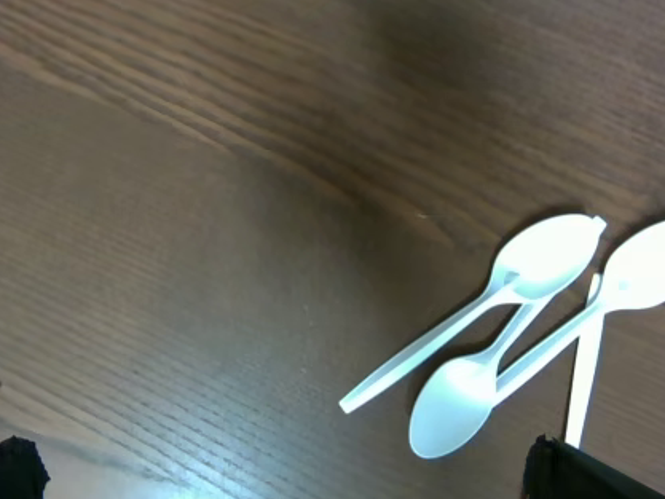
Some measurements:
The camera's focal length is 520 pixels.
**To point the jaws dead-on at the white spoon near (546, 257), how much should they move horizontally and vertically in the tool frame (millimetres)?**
151 mm to the right, 41 mm down.

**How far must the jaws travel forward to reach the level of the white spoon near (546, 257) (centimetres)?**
19.5 cm.

